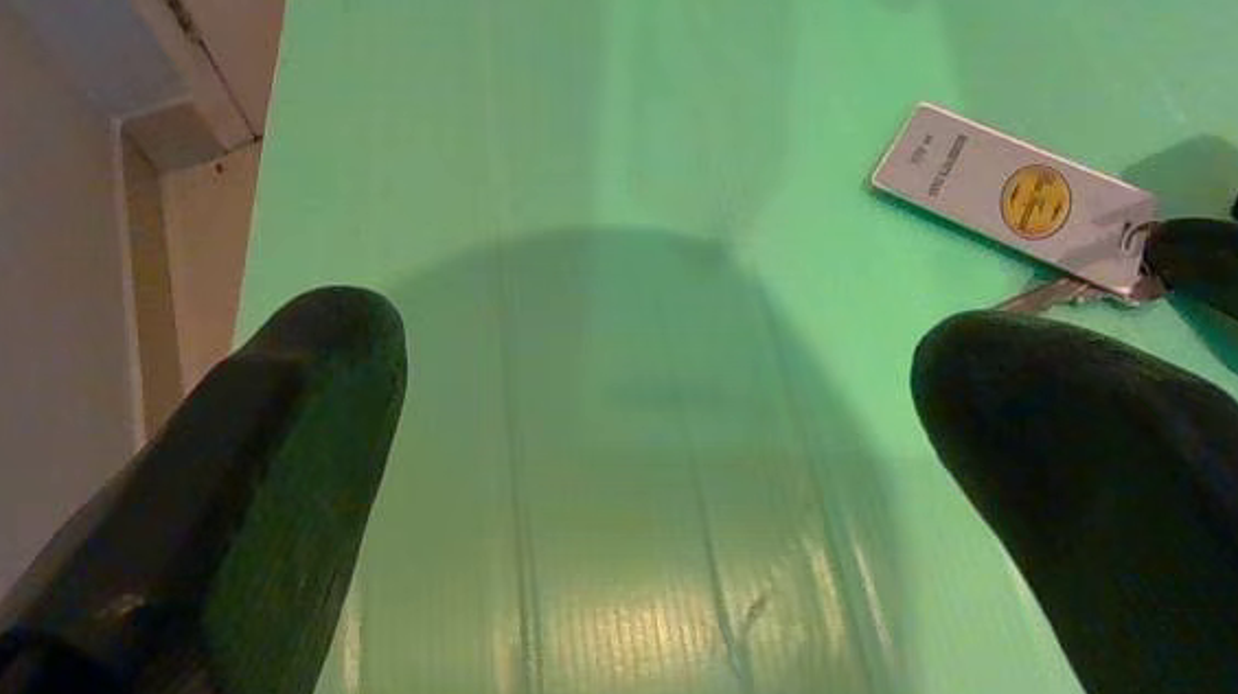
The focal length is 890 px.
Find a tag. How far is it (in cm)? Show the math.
Pixel: (1000, 187)
Endpoints: (898, 141), (1143, 248)
Apparent size = sqrt((1143 - 898)^2 + (248 - 141)^2) = 267 px
Physical size ≈ 7.8 cm
Depth = focal length * physical size / apparent size = 890 * 7.8 / 267 = 26.0 cm
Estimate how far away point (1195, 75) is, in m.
0.305
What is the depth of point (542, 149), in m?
0.300
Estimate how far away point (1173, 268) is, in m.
0.248
